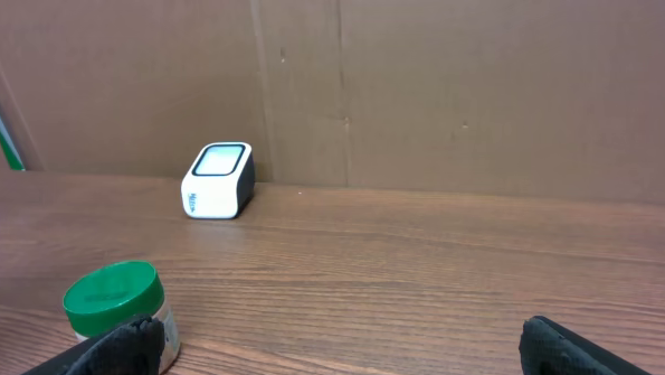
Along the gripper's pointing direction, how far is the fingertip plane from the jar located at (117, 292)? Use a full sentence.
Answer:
Along where the gripper points, the separation between its tips and the jar located at (117, 292) is 15.0 centimetres.
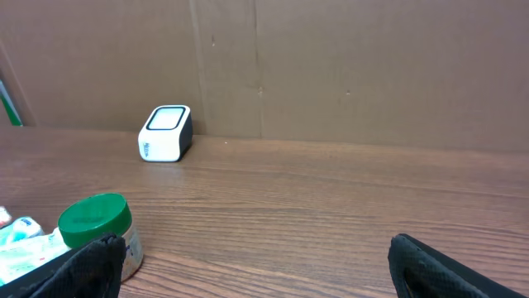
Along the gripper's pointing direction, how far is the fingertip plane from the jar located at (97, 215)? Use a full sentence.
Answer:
Along where the gripper points, the separation between its tips and the jar located at (97, 215) is 15.1 centimetres.
